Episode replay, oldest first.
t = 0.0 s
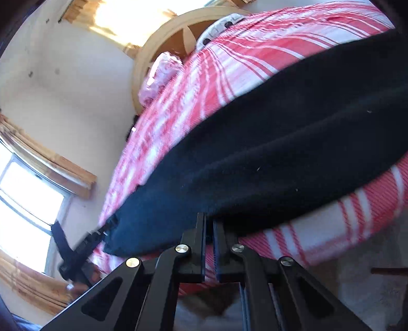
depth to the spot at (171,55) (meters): 1.320
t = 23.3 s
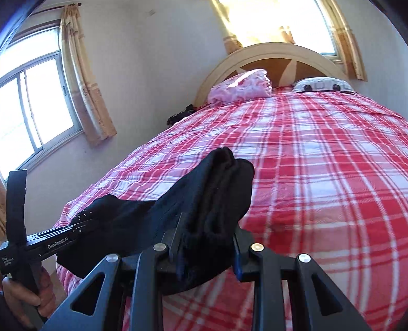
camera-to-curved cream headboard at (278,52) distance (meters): 1.206
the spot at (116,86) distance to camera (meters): 1.461
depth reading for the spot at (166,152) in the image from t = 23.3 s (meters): 0.590
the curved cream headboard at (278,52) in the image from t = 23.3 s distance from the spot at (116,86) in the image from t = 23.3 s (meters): 1.781
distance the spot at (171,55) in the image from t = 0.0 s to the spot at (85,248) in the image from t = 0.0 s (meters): 1.693
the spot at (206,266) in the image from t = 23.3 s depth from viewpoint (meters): 0.092
